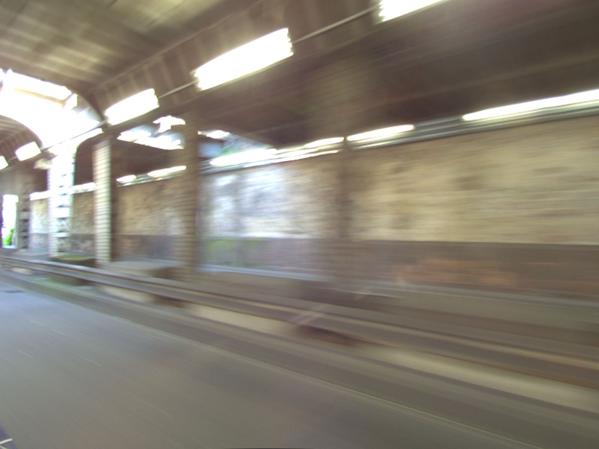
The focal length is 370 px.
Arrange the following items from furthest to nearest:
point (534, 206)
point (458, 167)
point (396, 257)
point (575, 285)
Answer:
1. point (396, 257)
2. point (458, 167)
3. point (534, 206)
4. point (575, 285)

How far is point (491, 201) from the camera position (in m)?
9.53

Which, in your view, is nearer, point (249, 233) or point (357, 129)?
point (357, 129)

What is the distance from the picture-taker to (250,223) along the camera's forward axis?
14.4m

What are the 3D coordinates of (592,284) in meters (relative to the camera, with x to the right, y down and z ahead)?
(6.07, 1.21, 8.30)

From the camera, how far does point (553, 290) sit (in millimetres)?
8531

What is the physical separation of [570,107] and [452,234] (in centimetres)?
359

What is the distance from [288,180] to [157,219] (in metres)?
8.45

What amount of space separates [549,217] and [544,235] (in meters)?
0.40

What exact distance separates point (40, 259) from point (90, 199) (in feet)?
47.0

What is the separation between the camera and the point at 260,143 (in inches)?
583

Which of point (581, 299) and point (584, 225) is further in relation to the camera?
point (584, 225)

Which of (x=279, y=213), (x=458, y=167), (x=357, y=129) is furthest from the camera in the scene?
(x=279, y=213)

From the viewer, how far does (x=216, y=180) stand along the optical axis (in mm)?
15590

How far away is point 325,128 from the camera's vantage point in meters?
4.89

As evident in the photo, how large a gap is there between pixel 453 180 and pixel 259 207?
6876mm

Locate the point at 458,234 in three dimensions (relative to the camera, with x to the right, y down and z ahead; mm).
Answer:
(4062, 238, 9951)

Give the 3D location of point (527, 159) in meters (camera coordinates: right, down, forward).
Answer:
(5.25, -1.47, 9.11)

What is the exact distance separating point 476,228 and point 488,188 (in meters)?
1.00

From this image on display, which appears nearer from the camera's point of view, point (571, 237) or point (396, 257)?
point (571, 237)

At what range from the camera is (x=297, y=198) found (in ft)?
42.9

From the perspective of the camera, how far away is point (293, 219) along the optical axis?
13166mm

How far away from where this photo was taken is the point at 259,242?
13.9 meters
